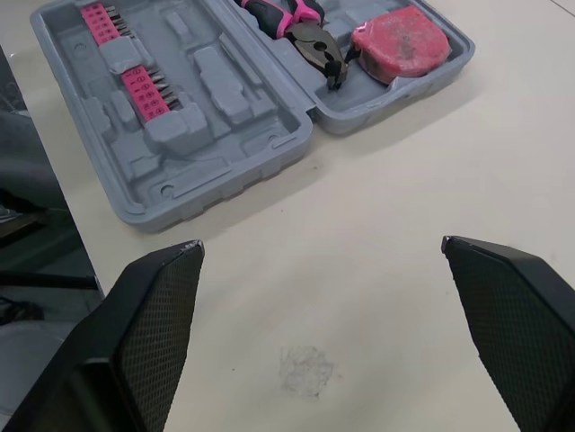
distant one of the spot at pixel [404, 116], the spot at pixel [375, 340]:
The spot at pixel [404, 116].
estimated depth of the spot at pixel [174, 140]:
20.7 centimetres.
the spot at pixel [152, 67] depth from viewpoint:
23.7 centimetres.
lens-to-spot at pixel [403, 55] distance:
22.5 centimetres.
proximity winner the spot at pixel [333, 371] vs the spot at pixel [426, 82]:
The spot at pixel [333, 371].
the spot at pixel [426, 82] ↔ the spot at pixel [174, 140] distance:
16.0 centimetres.
